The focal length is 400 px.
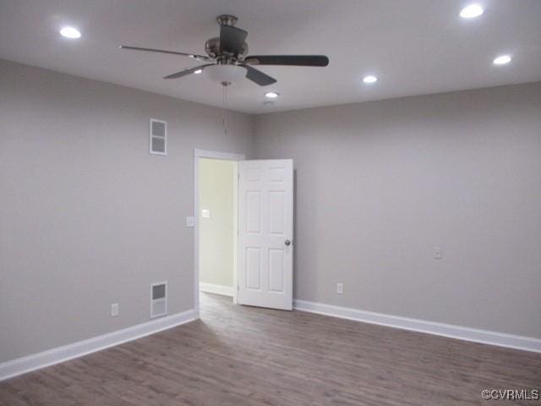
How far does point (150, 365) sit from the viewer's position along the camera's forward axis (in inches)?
142

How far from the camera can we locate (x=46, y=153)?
3576mm

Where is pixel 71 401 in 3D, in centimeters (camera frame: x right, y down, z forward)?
(-150, 149, 298)

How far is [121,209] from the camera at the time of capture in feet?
13.6

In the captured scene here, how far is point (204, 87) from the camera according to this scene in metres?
4.20

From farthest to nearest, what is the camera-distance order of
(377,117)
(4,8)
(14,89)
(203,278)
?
(203,278), (377,117), (14,89), (4,8)

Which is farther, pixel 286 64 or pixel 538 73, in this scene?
pixel 538 73

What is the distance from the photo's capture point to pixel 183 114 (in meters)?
4.79

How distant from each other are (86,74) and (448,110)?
378 cm

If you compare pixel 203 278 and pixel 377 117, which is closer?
pixel 377 117

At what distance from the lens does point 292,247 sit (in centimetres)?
534

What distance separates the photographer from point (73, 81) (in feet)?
12.4

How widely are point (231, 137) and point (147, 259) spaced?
6.73 feet

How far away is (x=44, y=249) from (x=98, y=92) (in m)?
1.60

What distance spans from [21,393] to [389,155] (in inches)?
169

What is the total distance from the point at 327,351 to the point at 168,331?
1.82 meters

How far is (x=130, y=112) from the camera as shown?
14.0 feet

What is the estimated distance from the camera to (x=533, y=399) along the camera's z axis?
3.05 metres

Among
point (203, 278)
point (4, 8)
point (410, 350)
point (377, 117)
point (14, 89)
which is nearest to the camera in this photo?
point (4, 8)

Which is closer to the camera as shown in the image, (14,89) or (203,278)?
(14,89)

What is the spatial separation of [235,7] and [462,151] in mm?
3096

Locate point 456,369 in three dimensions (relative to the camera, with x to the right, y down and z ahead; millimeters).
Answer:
(1679, 1496, 3562)

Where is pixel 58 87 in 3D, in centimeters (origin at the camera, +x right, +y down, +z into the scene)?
(-196, -107, 365)
